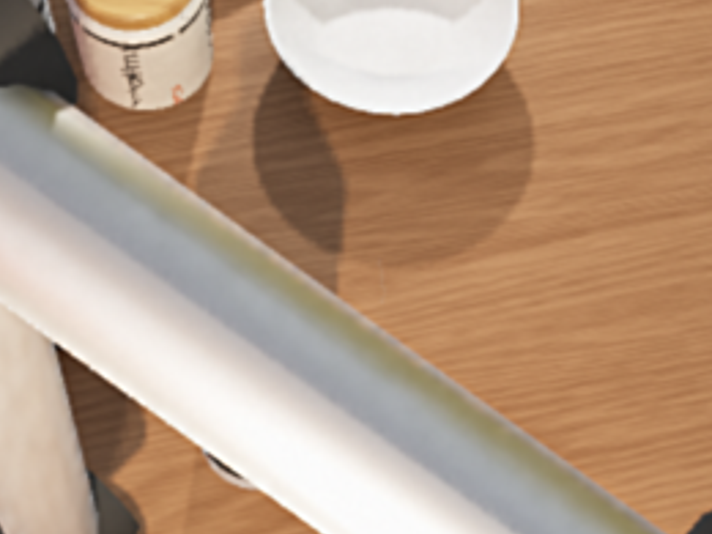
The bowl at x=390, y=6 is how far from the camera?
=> That's 100.0 cm.
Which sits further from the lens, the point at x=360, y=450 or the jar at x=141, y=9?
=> That's the jar at x=141, y=9.
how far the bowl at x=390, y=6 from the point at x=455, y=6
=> Close to 4.1 cm.
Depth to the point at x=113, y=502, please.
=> Approximately 74.1 cm.
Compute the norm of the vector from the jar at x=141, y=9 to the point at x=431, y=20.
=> That's roughly 20.0 cm.
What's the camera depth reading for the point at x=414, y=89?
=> 97.3 cm from the camera.
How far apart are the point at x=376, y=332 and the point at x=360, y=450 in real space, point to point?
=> Somewhere around 2.8 cm.
